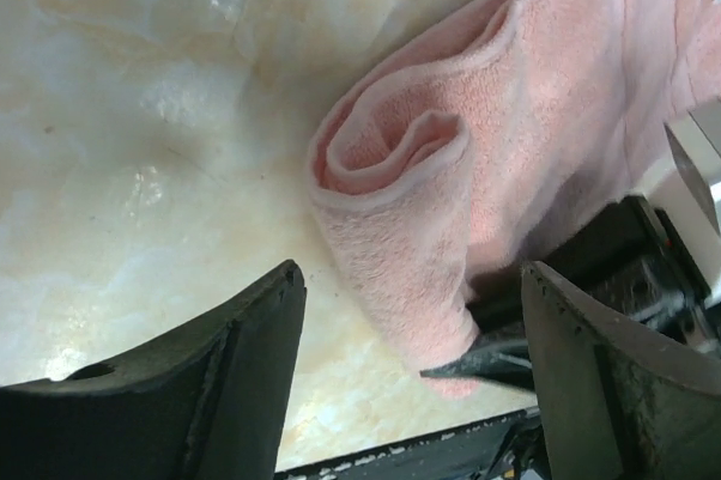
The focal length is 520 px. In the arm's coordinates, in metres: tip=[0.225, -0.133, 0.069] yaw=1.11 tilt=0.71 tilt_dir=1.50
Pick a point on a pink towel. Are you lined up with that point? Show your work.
Pink towel: pixel (494, 134)
Going straight down, the gripper lands at: (357, 227)
Offset right in the picture ≈ 0.073 m
Offset up in the picture ≈ 0.005 m
Picture right, in the arm's axes = (cos(yaw), sin(yaw)) = (cos(1.11), sin(1.11)) = (0.445, 0.896)
Picture up, in the arm's axes = (-sin(yaw), cos(yaw)) = (-0.896, 0.445)
Move = offset right × picture right + offset up × picture up = 0.073 × (0.445, 0.896) + 0.005 × (-0.896, 0.445) = (0.028, 0.068) m
New position = tip + move = (0.225, -0.133) + (0.028, 0.068) = (0.253, -0.065) m
Distance to move = √(0.028² + 0.068²) = 0.074 m
Lined up (within 0.02 m)? 0.074 ≥ 0.02, so no
